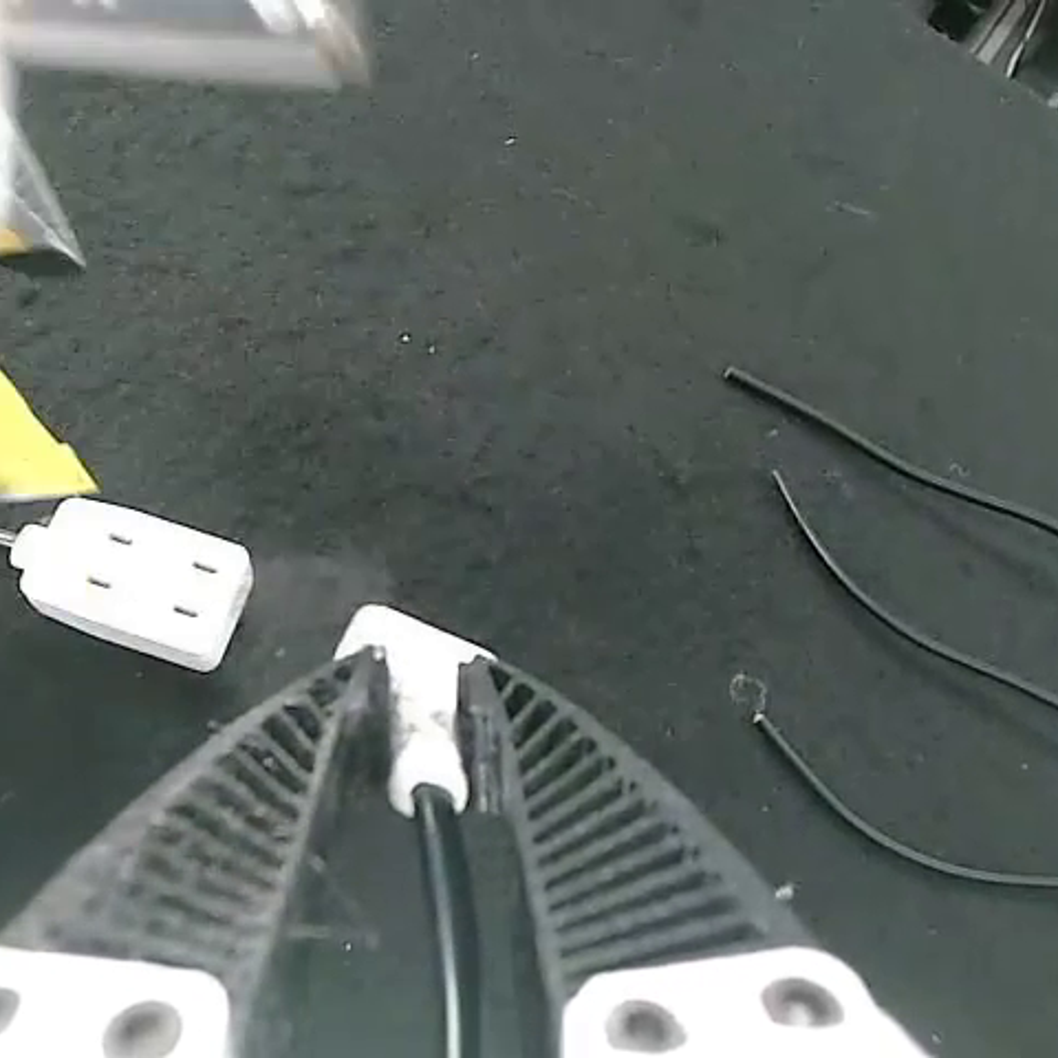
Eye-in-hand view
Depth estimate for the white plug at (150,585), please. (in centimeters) 24 centimeters or so.
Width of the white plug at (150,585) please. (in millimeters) It measures about 32 millimeters.
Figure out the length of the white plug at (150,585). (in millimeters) I'd say 55 millimeters.
